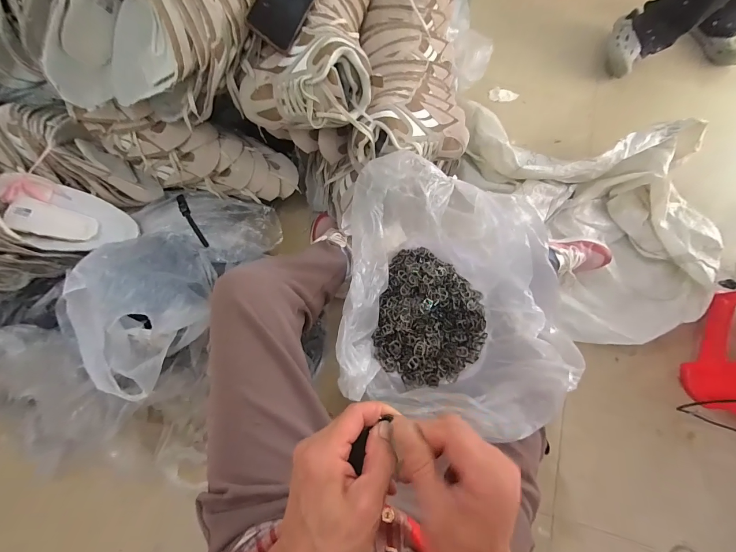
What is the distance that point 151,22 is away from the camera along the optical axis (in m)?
0.57

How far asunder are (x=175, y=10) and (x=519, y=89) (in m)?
1.07

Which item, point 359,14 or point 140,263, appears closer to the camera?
point 140,263

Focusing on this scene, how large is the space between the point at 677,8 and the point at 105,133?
1.60m

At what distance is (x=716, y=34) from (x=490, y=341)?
1.41m

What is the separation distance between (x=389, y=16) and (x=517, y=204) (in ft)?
1.59

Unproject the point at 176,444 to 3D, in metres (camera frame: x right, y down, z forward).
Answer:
(-0.383, 0.338, 0.663)

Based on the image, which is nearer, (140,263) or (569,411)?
(140,263)

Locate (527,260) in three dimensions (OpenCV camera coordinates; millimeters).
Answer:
(238, -24, 490)

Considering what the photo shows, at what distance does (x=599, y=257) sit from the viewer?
80.3 centimetres

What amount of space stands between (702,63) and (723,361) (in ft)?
3.53

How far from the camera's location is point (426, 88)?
65.1 cm

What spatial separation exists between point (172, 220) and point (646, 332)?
115.5 cm

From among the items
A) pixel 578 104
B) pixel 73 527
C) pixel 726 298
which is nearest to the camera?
pixel 73 527

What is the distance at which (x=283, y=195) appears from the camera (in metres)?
0.81

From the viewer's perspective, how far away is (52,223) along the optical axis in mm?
645

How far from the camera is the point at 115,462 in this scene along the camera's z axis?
0.66m

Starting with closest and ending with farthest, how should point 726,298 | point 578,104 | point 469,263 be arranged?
point 469,263 → point 726,298 → point 578,104

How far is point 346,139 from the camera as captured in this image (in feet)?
2.33

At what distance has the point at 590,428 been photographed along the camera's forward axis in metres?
0.80

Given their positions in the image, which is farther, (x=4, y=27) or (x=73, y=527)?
(x=73, y=527)

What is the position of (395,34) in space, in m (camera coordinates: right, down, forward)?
(0.055, -0.484, 0.661)

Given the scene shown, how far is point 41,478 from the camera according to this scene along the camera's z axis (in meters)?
0.68
